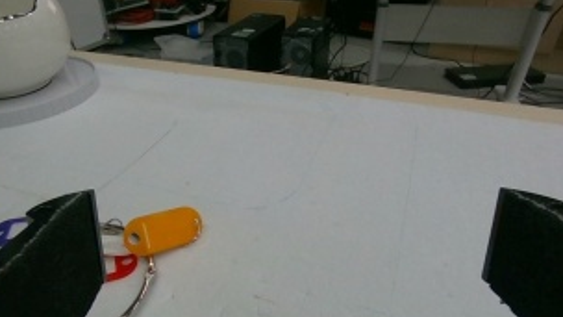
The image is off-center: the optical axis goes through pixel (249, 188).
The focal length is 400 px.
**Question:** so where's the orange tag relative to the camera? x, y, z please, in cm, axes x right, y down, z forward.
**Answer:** (-4.9, 2.4, 22.5)

